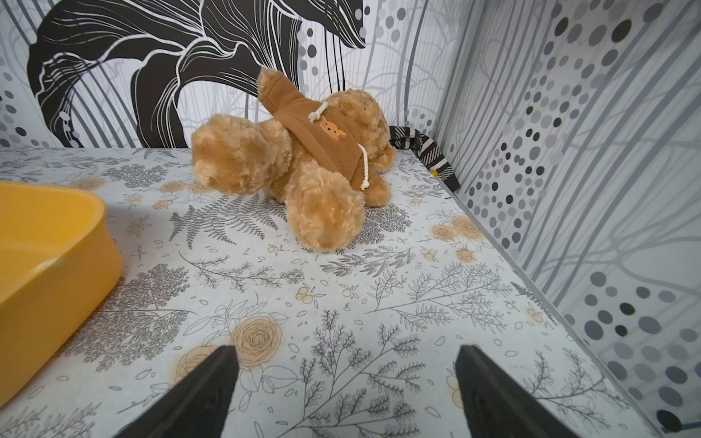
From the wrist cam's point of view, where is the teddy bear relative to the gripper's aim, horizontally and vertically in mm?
38 left and 23 up
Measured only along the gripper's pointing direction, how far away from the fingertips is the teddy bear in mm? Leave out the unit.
213
